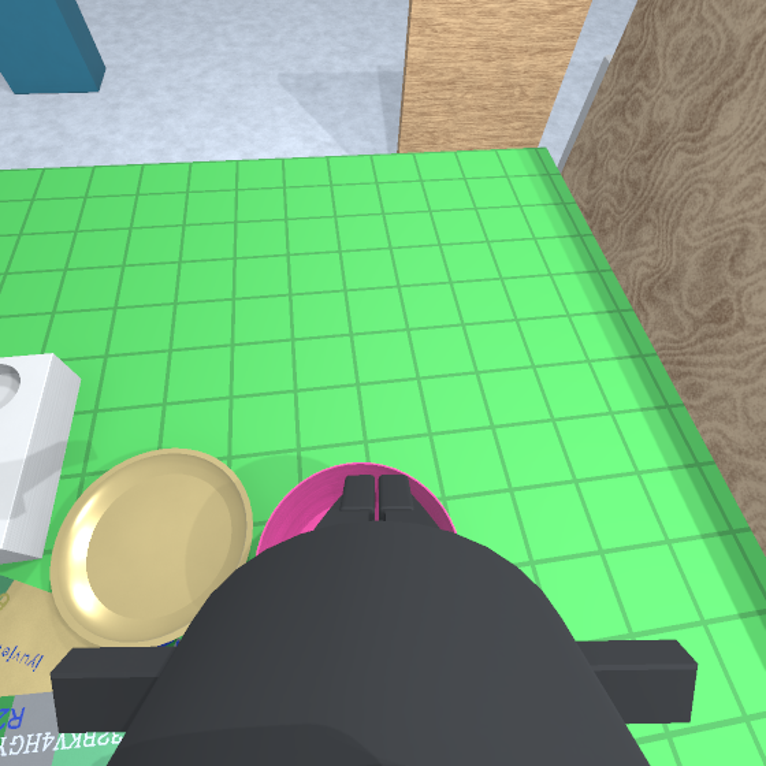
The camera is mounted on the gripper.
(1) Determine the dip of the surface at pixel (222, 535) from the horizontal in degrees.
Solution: around 0 deg
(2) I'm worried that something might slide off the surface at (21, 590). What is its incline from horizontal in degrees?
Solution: around 1 deg
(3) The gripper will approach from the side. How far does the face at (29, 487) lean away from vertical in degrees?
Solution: around 0 deg
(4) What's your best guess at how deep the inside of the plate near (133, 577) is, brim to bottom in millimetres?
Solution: around 10mm
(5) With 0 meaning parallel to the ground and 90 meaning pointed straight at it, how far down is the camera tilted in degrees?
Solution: around 60 deg
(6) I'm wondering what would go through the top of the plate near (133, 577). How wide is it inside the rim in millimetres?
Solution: around 123mm
